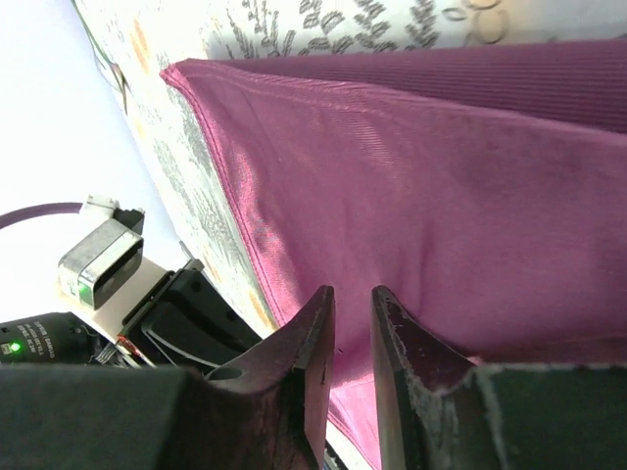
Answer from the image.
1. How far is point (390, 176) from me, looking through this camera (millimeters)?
112
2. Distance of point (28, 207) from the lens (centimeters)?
74.0
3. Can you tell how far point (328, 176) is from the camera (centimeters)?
14.2
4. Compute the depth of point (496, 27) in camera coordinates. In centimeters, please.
6.9
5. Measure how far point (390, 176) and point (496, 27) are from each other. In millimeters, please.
48
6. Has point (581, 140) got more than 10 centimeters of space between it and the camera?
no
